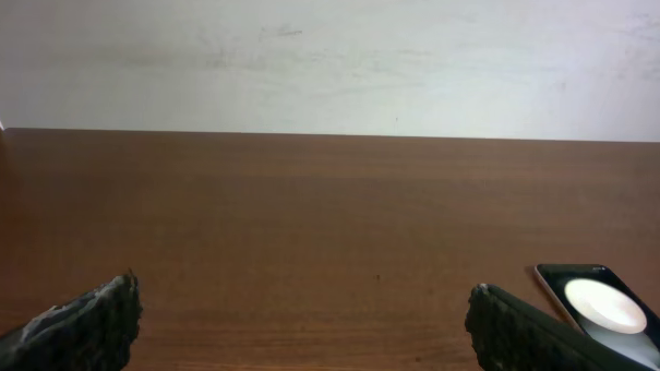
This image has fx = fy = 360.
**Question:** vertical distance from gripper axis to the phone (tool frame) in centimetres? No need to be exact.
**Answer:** In the wrist camera image, the vertical offset of the phone from the gripper's pointing line is 16 cm down.

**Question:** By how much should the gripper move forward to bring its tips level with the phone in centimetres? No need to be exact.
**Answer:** Ignoring sideways offset, the phone is ahead of the fingertips along the tool axis by 15 cm.

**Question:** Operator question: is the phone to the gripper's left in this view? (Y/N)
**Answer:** N

